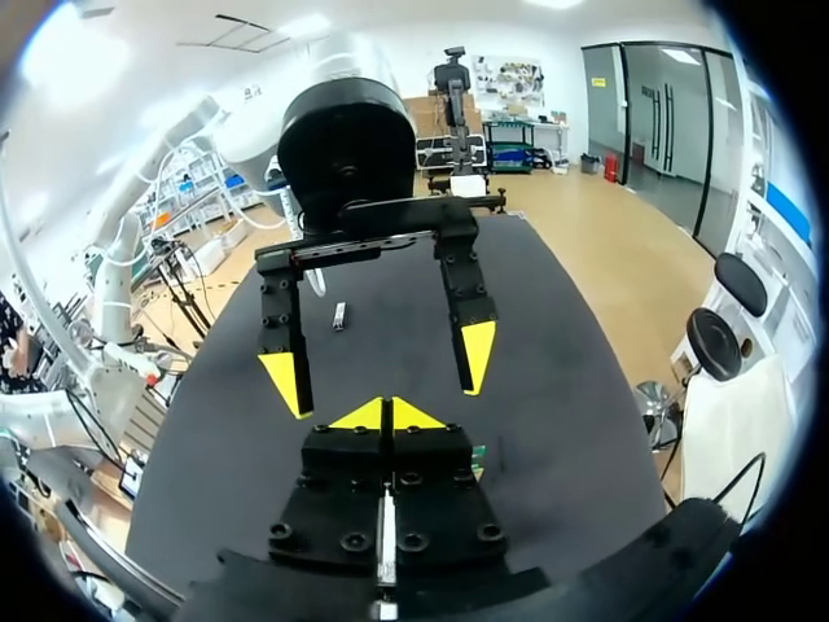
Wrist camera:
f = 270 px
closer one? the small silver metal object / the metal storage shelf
Looking at the small silver metal object and the metal storage shelf, what sits nearer the lens is the small silver metal object.

